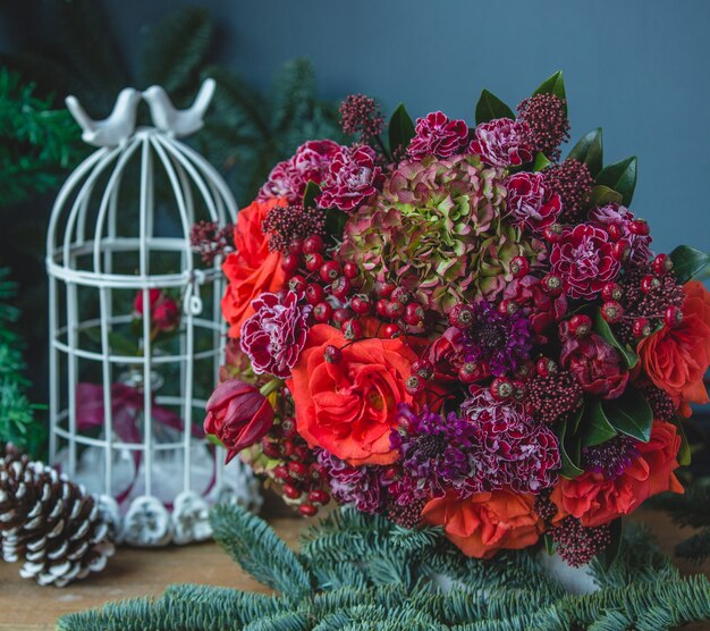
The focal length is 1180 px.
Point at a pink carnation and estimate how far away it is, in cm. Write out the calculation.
Location: (276, 333)
Opposite edges: (267, 371), (288, 292)
Apparent size = √((288 − 267)² + (371 − 292)²) = 82 px
True size ≈ 4.4 cm
Distance = focal length × true size / apparent size = 1180 × 4.4 / 82 = 63.3 cm
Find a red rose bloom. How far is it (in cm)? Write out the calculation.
Location: (250, 266)
Opposite edges: (237, 336), (262, 202)
Apparent size = √((262 − 237)² + (336 − 202)²) = 136 px
True size ≈ 7.8 cm
Distance = focal length × true size / apparent size = 1180 × 7.8 / 136 = 67.7 cm
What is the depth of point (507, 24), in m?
0.926
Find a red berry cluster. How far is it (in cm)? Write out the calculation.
Location: (296, 468)
Opposite edges: (275, 423), (317, 512)
Apparent size = √((317 − 275)² + (512 − 423)²) = 98 px
True size ≈ 5.7 cm
Distance = focal length × true size / apparent size = 1180 × 5.7 / 98 = 68.6 cm
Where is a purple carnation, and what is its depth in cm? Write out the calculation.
Location: (510, 445)
Opposite edges: (471, 396), (546, 488)
Apparent size = √((546 − 471)² + (488 − 396)²) = 119 px
True size ≈ 6.1 cm
Distance = focal length × true size / apparent size = 1180 × 6.1 / 119 = 60.5 cm
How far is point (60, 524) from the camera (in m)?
0.727
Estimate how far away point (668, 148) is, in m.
0.911
